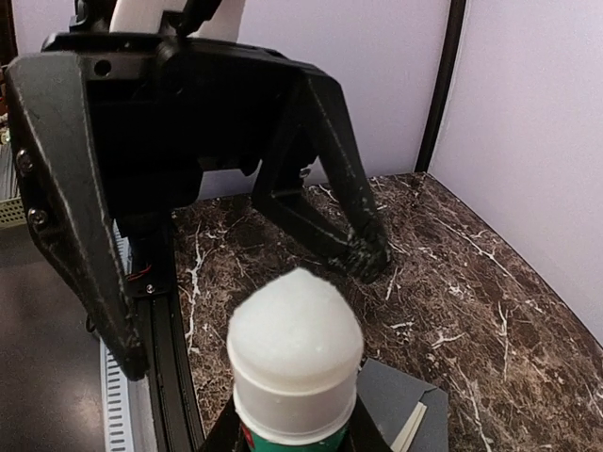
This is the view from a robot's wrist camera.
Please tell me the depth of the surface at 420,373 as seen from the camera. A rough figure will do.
0.40 m
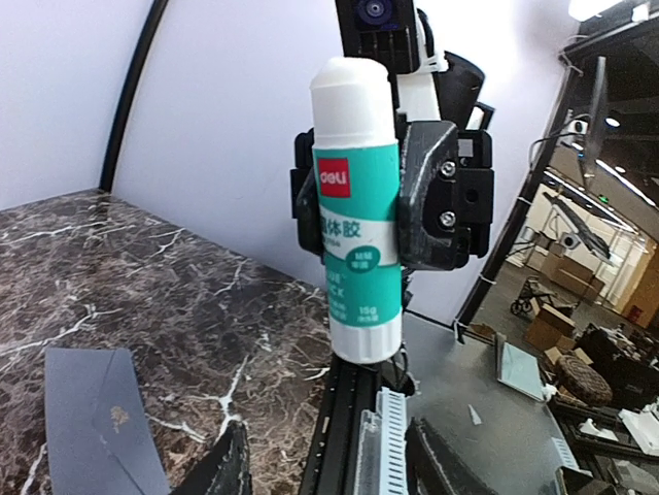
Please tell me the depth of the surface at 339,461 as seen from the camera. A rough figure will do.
0.07 m
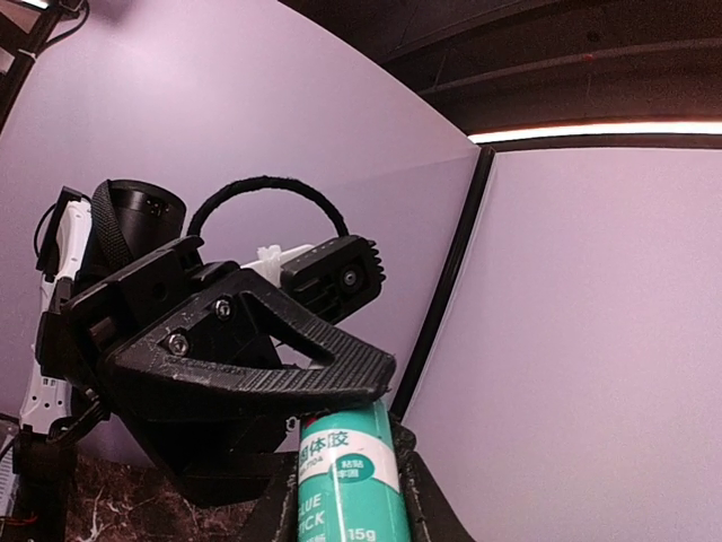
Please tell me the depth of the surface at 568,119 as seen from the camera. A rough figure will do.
2.24 m
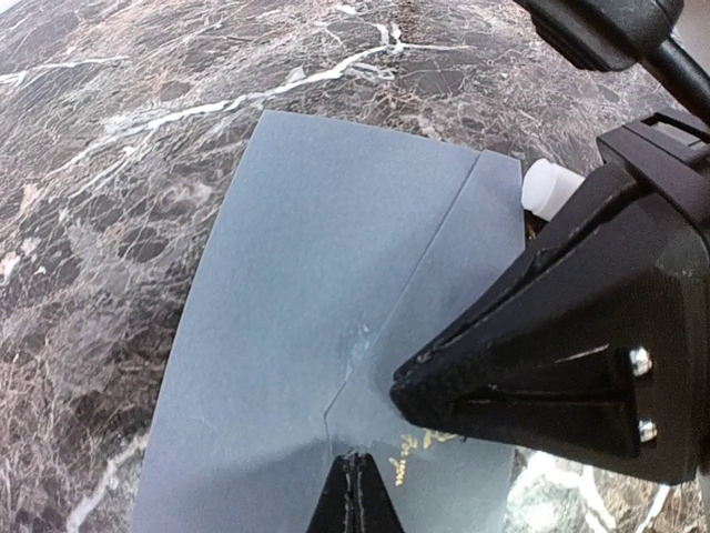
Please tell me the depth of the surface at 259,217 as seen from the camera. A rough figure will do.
0.13 m
